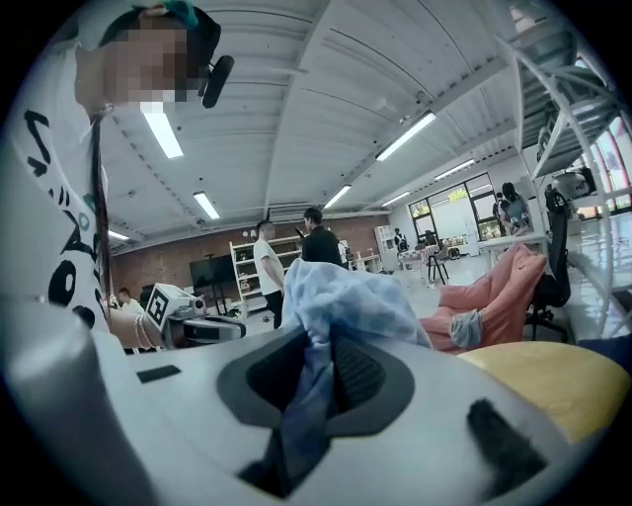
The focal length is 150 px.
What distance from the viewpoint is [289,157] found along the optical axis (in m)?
2.373

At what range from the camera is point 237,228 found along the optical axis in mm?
4238

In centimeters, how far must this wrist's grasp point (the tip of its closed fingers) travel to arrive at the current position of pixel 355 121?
266.8

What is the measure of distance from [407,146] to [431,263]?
99.28 inches

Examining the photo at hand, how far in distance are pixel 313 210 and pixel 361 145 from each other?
1.917 meters

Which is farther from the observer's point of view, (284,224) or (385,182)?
(284,224)

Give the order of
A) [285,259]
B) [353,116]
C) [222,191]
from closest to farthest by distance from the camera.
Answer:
[353,116] → [222,191] → [285,259]

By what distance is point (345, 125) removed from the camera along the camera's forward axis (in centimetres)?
184.0

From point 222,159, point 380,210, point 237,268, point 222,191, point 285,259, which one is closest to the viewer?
point 222,159

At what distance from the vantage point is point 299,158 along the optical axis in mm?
2465

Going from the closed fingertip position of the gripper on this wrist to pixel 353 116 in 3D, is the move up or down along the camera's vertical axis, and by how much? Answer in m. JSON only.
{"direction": "up", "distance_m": 1.997}

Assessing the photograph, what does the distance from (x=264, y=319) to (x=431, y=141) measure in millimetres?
5305

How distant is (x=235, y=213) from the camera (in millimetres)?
3956

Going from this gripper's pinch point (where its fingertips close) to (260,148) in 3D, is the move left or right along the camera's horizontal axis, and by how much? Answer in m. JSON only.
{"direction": "left", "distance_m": 0.933}

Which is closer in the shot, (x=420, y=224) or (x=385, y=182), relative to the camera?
(x=385, y=182)

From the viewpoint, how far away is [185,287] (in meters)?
3.315

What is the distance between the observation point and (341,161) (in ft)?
9.257

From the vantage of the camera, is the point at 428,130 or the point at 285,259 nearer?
the point at 428,130

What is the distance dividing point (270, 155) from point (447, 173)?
4.424 m

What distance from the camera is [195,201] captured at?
267.5 centimetres

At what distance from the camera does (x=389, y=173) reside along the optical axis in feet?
11.677

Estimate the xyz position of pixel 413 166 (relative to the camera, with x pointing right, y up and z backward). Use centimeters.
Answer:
(250.9, 226.3, -327.6)

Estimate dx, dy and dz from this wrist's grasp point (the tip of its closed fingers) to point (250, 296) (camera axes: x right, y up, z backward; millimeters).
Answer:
(-2002, -1287, -3827)

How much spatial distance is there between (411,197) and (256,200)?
528.1 centimetres

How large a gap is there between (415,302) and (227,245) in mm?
4907

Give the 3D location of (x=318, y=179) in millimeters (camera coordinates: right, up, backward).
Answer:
(-36, 1715, -3356)

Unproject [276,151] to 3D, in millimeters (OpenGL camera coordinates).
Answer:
(-653, 1503, -1956)
